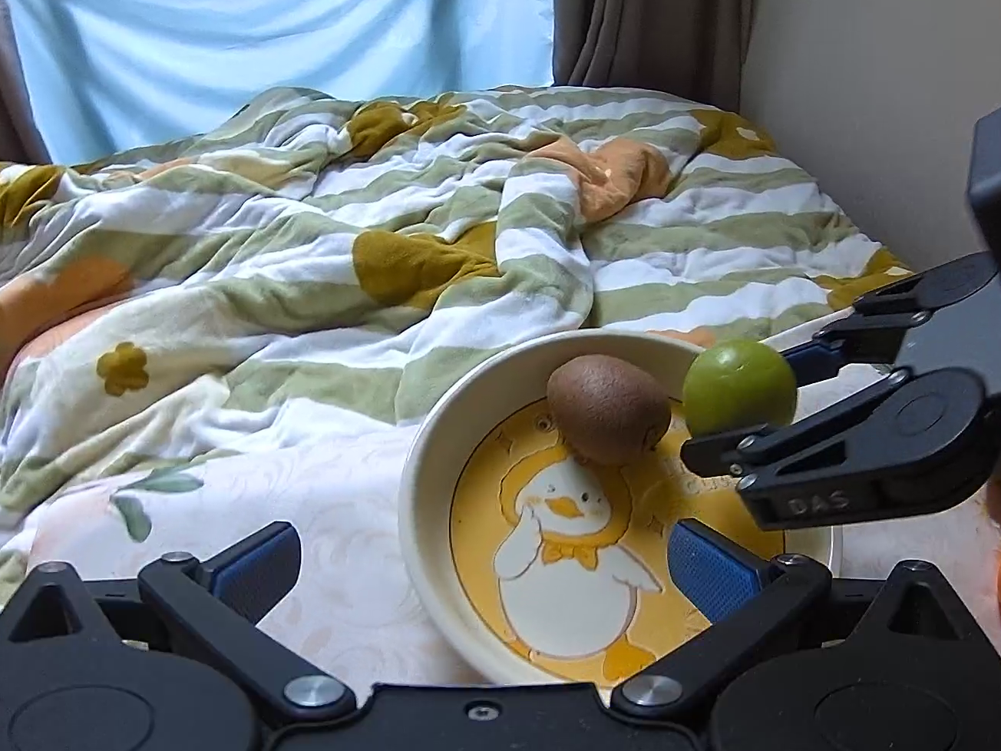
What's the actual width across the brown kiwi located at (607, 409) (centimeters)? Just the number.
5.3
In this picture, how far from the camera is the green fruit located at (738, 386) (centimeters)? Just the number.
22.1
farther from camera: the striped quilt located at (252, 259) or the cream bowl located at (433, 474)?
striped quilt
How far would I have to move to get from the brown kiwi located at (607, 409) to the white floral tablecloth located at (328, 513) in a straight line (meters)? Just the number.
0.141
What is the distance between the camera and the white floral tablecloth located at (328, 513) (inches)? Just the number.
10.5
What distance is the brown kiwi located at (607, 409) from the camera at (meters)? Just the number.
0.251
